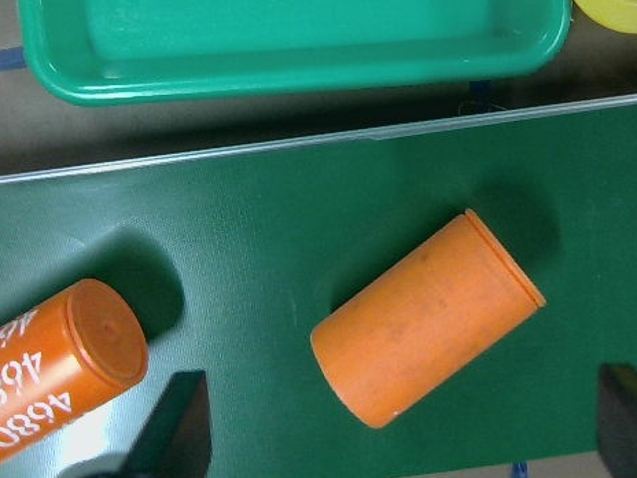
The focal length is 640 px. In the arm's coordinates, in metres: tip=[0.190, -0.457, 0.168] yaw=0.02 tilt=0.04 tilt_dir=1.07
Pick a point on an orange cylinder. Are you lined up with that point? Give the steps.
Orange cylinder: pixel (72, 353)
Where the gripper would land: (377, 279)
Offset right in the picture ≈ -0.112 m
Offset up in the picture ≈ -0.019 m
Picture right, in the arm's axes = (cos(yaw), sin(yaw)) = (cos(0.02), sin(0.02)) = (1.000, 0.020)
Picture up, in the arm's axes = (-sin(yaw), cos(yaw)) = (-0.020, 1.000)
Move = offset right * picture right + offset up * picture up = -0.112 * (1.000, 0.020) + (-0.019) * (-0.020, 1.000) = (-0.112, -0.021) m
Goal = tip + move = (0.190, -0.457) + (-0.112, -0.021) = (0.078, -0.478) m
Length of the move = sqrt((-0.112)^2 + (-0.021)^2) = 0.114 m
Lined up (within 0.02 m)? 0.114 >= 0.02, so no
